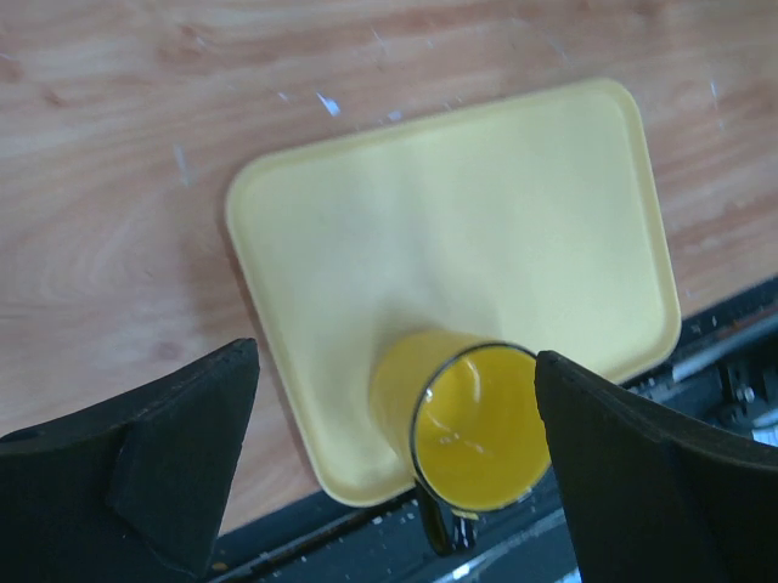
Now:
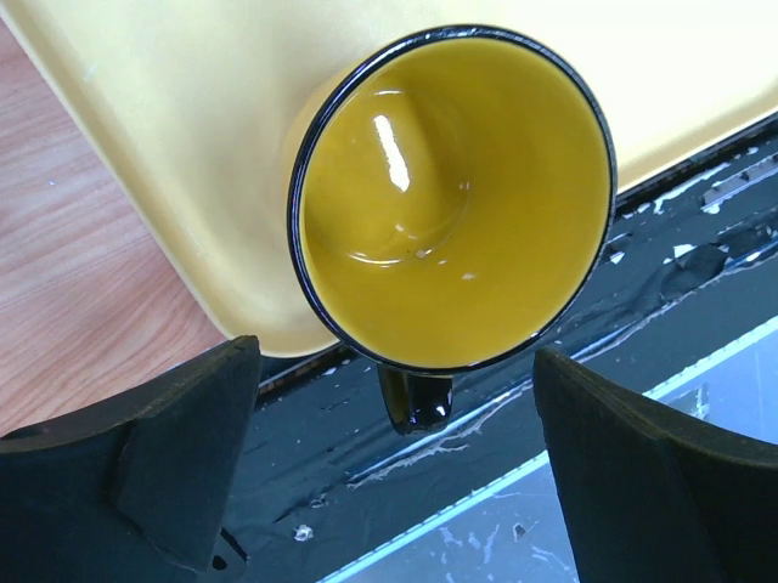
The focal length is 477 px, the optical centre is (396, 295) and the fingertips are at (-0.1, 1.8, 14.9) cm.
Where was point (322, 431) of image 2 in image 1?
[367, 568]
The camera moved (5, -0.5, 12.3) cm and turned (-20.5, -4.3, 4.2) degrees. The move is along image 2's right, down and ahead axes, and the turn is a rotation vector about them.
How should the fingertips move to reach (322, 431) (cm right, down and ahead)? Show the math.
In image 1: (367, 568)
Lens distortion: small
Without the rotation = (367, 568) rotated by (20.5, 4.3, -4.2) degrees = (416, 373)
Disparity in x = 416 − 322 = 94 px
Pixels from centre = 416 − 396 = 20 px
Depth = (focal length × move right − pixels from centre × move ahead) ÷ disparity = (477 × 5 − 20 × 12.3) ÷ 94 = (2385 − 246) ÷ 94 = 2139 ÷ 94 = 22.8 cm
Right of the camera = (x − centre x) × depth ÷ focal length = (322 − 396) × 22.8 ÷ 477 = -3.5 cm
Down from the camera = (y − centre y) × depth ÷ focal length = (431 − 295) × 22.8 ÷ 477 = 6.5 cm
Offset = (right, down, depth) − fingertips = (-3.5, 6.5, 22.8) − (-0.1, 1.8, 14.9) = (-3.4, 4.7, 7.9) cm
Would closing now pinch that exact spot? no
